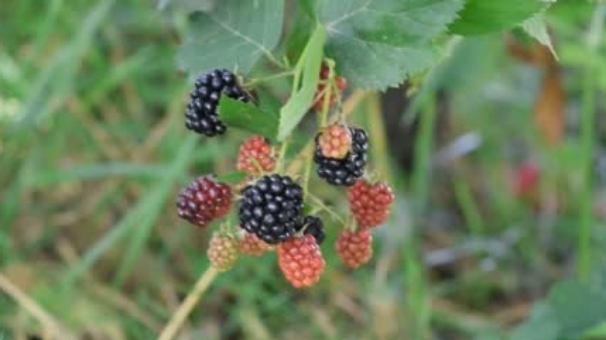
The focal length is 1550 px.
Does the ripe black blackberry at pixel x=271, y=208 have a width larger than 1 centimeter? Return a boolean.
True
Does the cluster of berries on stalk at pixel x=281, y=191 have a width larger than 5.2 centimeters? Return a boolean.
True
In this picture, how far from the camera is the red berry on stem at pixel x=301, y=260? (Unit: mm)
The red berry on stem at pixel x=301, y=260 sits about 490 millimeters away.
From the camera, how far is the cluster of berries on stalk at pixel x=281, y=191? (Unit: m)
Somewhere near 0.477 meters.
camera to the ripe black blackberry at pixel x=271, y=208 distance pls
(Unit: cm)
Maybe 47.6 centimeters.
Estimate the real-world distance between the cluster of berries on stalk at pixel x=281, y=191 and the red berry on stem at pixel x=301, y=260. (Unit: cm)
The distance is about 2.7 centimeters.
